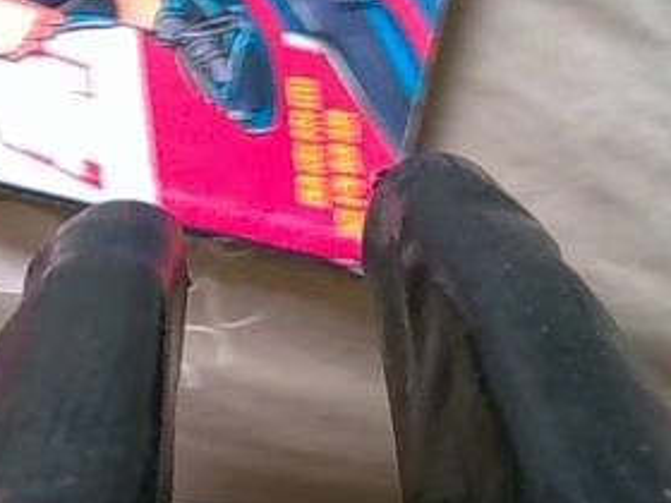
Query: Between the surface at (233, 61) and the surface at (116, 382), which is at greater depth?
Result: I think the surface at (233, 61).
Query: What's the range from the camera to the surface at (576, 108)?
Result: I'd estimate 23.3cm.
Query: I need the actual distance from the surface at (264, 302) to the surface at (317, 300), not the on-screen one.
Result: Straight line: 1.3cm.
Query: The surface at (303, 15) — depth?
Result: Looks like 22.1cm.
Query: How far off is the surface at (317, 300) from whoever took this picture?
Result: 22.7cm or so.
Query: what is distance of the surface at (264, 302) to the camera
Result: Roughly 22.6cm from the viewpoint.
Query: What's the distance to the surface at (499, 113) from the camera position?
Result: The surface at (499, 113) sits about 23.1cm away.
